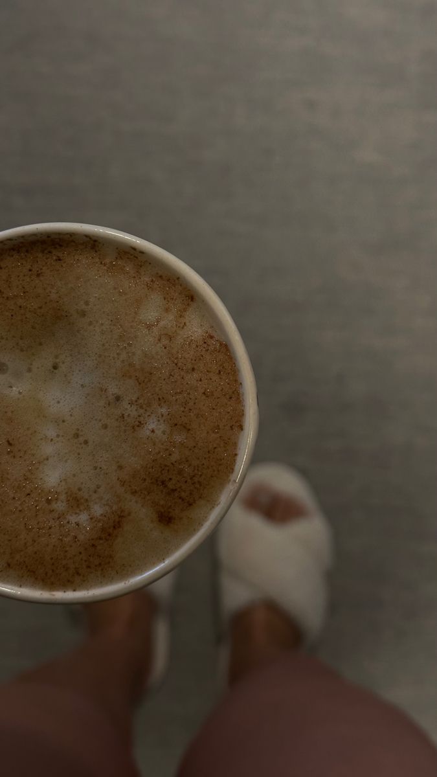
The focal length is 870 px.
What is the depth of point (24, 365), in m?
0.530
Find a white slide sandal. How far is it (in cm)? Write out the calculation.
Location: (274, 555)
Edges: (223, 667), (276, 463)
Size in pixels = √((276 − 223)² + (667 − 463)²) = 211 px
Actual size ≈ 22.0 cm
Distance from the camera = focal length × actual size / size in pixels = 870 × 22.0 / 211 = 90.7 cm
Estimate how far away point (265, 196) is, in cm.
91.9
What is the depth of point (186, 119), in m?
0.921
